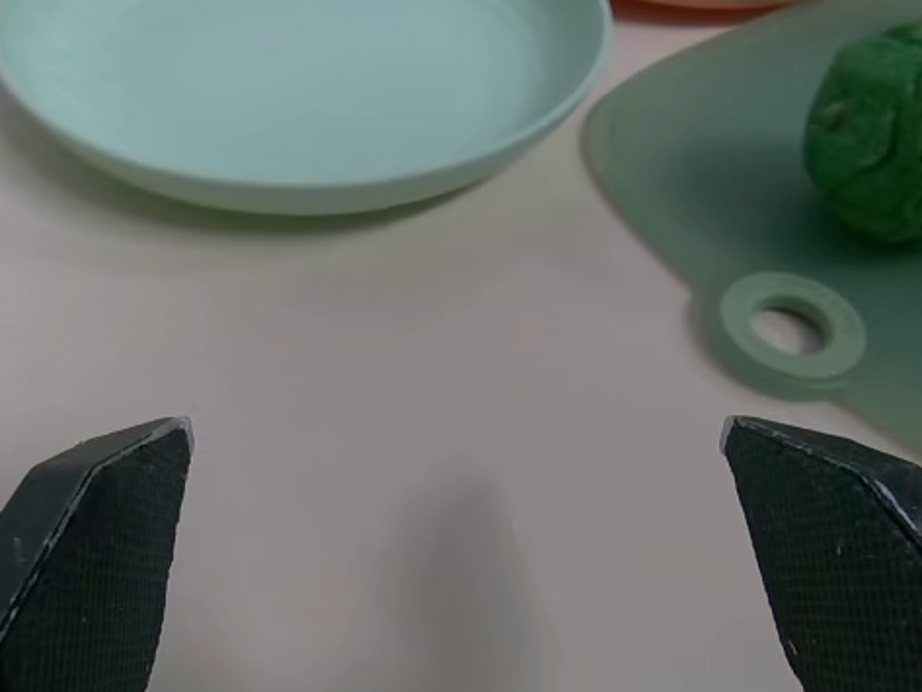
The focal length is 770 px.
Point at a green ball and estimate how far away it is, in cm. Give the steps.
Pixel: (909, 127)
Edges: (907, 22), (907, 246)
Apparent size = 246 - 22 = 224 px
Actual size ≈ 5.4 cm
Distance = focal length × actual size / apparent size = 770 × 5.4 / 224 = 18.6 cm
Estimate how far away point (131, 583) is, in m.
0.08
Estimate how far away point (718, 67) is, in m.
0.26
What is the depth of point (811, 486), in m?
0.08
